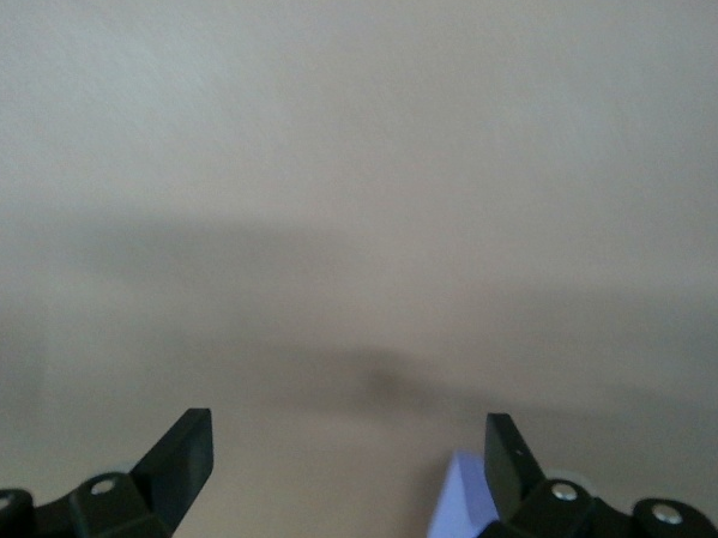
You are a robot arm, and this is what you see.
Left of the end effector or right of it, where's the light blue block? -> Right.
